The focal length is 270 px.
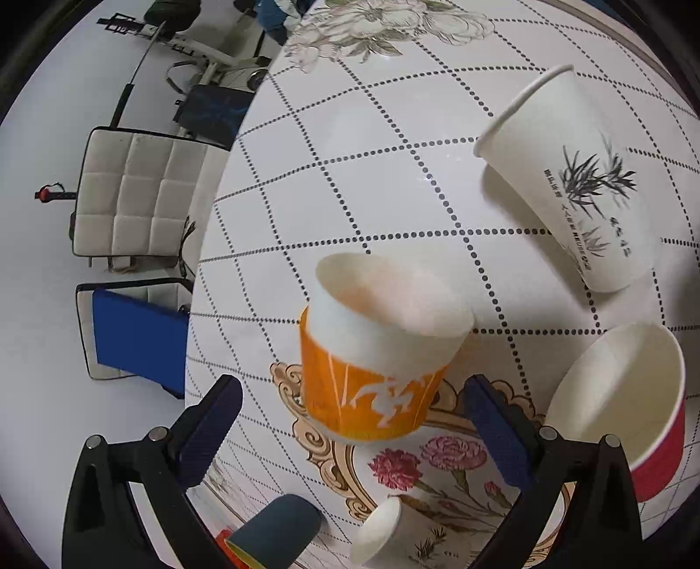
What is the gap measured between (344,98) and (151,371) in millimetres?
1013

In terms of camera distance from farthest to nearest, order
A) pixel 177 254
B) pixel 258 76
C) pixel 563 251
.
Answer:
pixel 258 76 > pixel 177 254 > pixel 563 251

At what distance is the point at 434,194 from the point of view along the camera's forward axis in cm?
14.9

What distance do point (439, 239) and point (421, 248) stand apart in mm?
12

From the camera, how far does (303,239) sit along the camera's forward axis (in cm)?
19.5

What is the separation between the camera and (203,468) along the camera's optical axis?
7.0cm

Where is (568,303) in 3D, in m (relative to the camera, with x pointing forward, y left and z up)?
(0.119, -0.126, -0.003)

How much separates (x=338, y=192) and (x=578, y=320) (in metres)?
0.178

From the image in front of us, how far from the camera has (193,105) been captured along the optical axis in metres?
1.064

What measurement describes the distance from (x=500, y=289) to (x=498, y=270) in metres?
0.011

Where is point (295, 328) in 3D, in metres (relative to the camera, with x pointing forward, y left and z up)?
(0.211, 0.045, -0.025)

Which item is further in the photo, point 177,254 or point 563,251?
point 177,254

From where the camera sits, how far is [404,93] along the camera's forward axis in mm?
143

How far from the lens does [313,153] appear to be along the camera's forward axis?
0.181m

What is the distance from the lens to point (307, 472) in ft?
0.779

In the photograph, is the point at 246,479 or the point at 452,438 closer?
the point at 452,438

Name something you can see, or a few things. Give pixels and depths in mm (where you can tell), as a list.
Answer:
- table [394,183]: 159 mm
- orange cup [376,350]

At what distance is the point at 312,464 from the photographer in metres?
0.231
